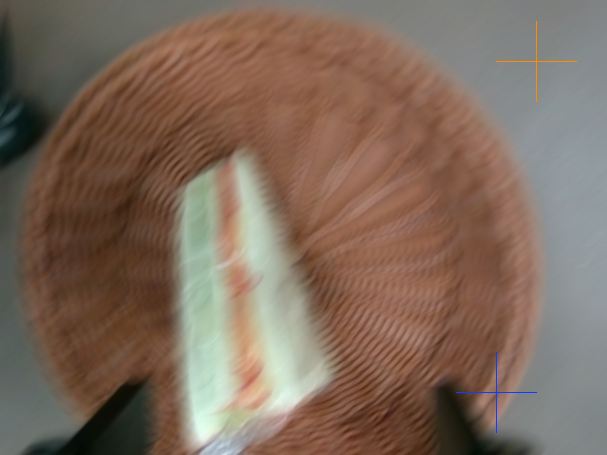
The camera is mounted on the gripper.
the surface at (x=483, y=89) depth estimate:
27.9 centimetres
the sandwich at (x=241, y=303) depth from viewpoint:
21.5 centimetres
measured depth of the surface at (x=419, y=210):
28.4 centimetres
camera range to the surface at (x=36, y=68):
32.1 centimetres
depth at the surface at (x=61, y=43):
31.5 centimetres
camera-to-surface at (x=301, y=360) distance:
21.4 centimetres
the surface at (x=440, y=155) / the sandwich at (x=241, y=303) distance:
13.3 centimetres
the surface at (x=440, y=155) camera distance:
25.9 centimetres
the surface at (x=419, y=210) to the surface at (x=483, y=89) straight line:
8.2 centimetres
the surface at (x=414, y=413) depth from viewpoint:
28.7 centimetres
